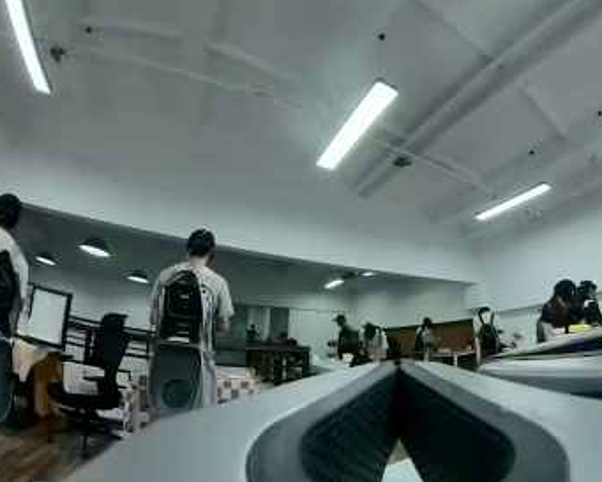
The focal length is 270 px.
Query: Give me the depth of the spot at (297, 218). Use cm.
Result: 373.8 cm
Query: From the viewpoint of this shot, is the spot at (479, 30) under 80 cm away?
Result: No
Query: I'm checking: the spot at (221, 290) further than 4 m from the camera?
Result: No
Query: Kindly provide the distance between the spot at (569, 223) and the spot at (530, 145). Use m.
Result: 1.711 m
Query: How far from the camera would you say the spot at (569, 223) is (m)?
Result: 2.826 m
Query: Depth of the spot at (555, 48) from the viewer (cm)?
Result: 123.3 cm
